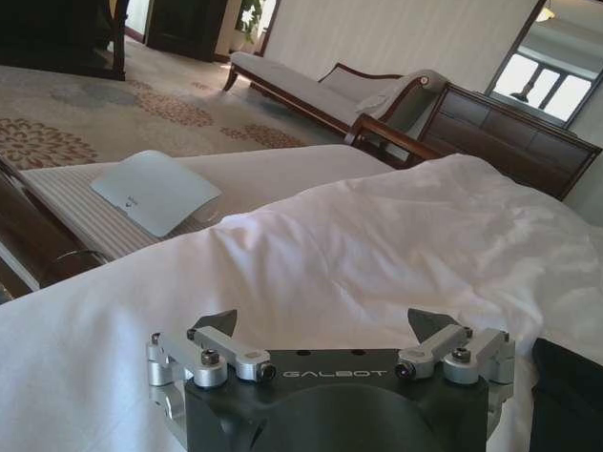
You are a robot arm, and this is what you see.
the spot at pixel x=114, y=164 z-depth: 0.75 meters
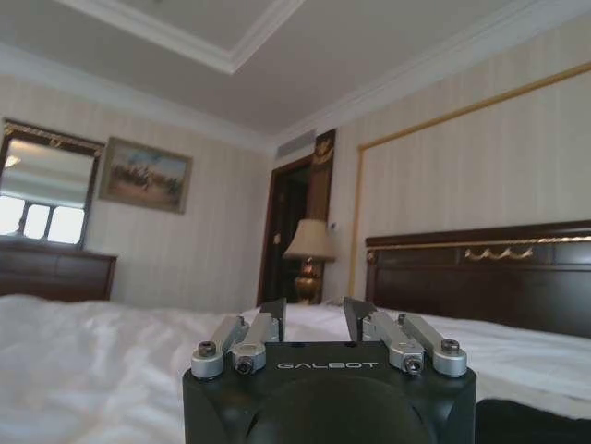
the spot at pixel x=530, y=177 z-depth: 1.89 meters
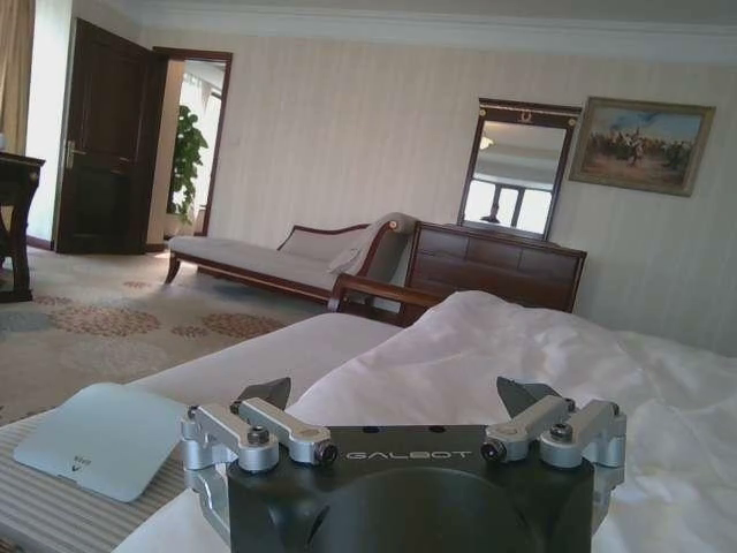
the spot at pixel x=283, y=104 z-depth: 3.95 meters
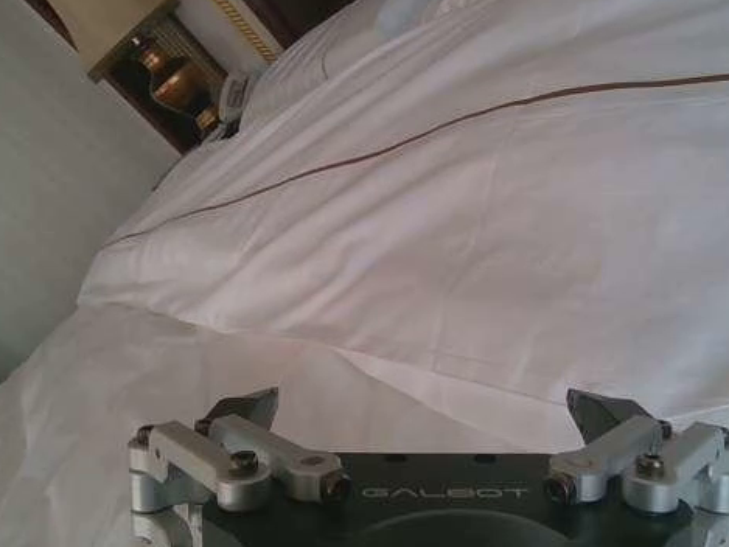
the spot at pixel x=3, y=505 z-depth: 0.75 meters
